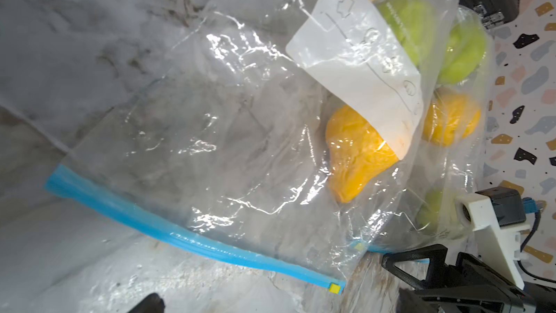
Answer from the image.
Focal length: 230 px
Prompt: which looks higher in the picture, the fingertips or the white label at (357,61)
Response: The white label at (357,61)

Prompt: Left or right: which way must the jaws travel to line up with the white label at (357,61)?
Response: Right

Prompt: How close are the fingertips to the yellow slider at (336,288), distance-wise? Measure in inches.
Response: 7.1 inches

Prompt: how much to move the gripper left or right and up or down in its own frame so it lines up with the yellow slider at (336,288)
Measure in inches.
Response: Right 2.4 inches, then down 5.2 inches

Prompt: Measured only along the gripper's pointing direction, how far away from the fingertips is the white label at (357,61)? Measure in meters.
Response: 0.115 meters

